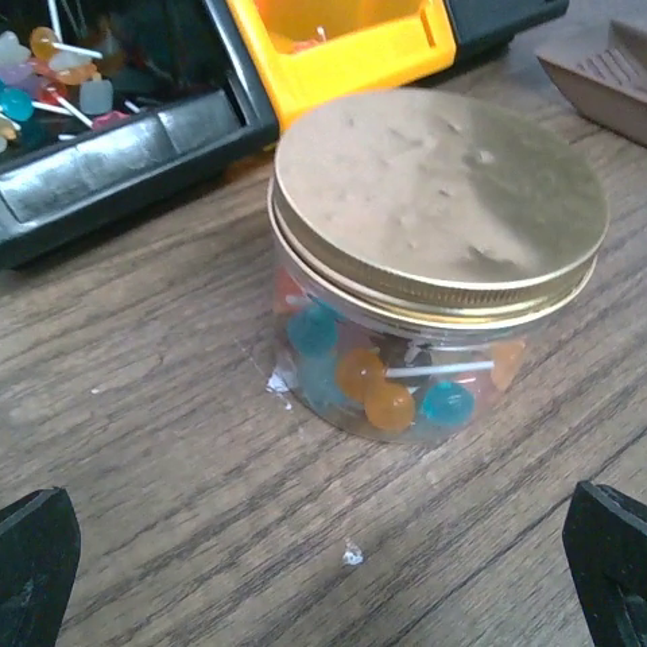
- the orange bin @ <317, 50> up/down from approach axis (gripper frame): Up: 3.3 inches.
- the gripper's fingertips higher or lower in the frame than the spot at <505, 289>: Lower.
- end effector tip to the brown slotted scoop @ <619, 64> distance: 14.0 inches.
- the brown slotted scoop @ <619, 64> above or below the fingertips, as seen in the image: Above.
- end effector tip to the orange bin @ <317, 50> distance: 7.9 inches.
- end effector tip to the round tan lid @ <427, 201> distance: 2.9 inches.
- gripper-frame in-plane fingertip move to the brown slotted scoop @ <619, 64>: Right: 7.3 inches; up: 3.3 inches.
